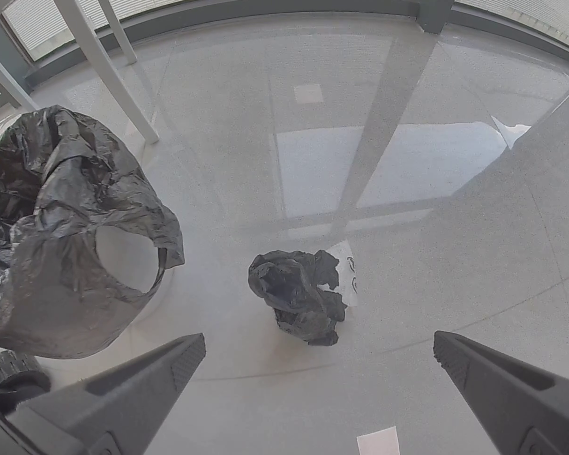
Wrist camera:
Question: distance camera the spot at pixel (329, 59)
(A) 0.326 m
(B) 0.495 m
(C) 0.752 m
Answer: (B) 0.495 m

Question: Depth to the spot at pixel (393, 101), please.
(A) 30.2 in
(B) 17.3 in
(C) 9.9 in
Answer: (B) 17.3 in

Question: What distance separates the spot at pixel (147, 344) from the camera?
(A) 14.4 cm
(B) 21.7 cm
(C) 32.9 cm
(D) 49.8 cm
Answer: (C) 32.9 cm

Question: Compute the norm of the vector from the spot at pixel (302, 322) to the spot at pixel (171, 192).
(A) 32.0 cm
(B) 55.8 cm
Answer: (A) 32.0 cm

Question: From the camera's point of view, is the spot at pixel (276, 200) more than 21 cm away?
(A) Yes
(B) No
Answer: (A) Yes

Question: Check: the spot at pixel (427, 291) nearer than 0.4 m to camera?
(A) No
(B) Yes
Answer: (B) Yes

